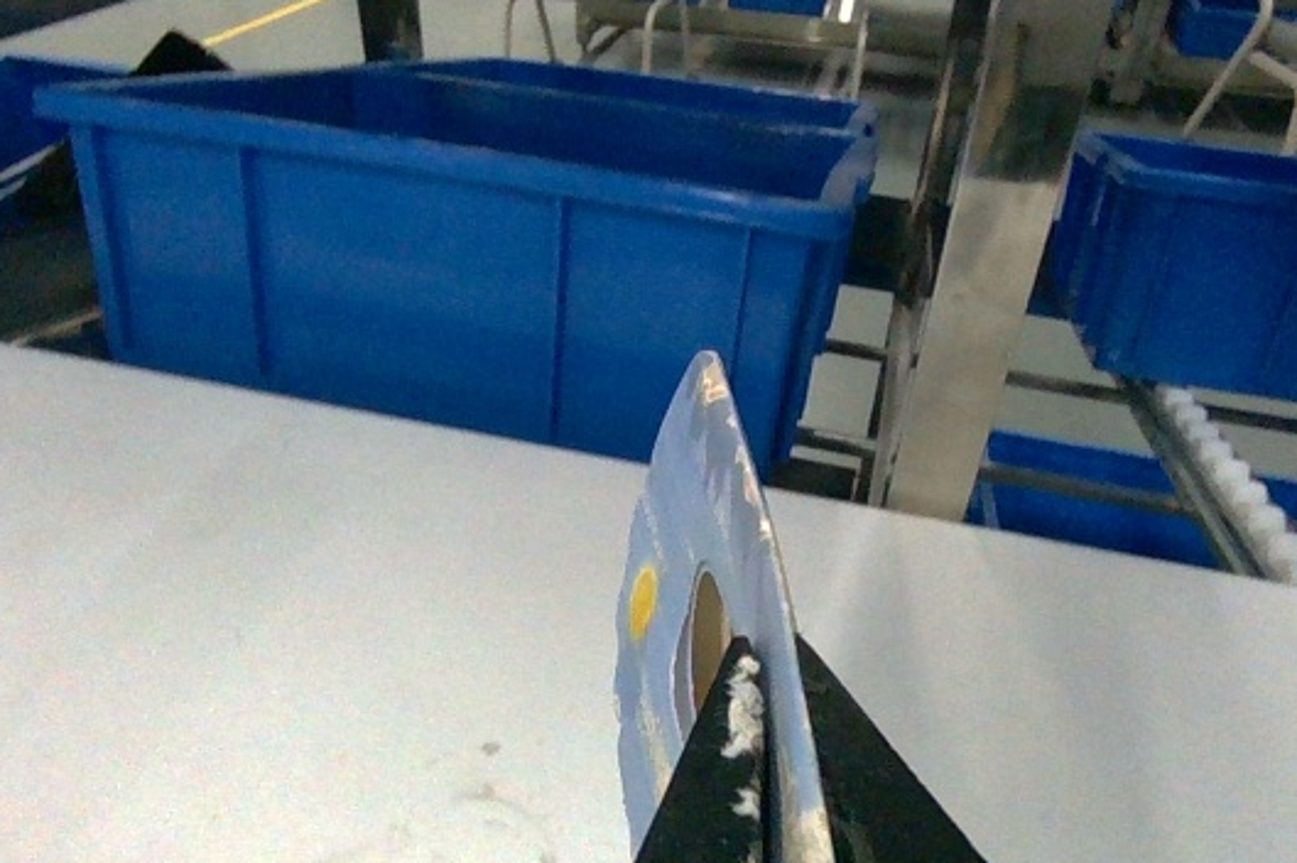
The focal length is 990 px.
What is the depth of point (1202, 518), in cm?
67.2
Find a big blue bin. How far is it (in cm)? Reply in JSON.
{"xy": [508, 258], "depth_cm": 52.8}
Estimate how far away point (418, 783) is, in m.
0.343
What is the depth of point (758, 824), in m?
0.072
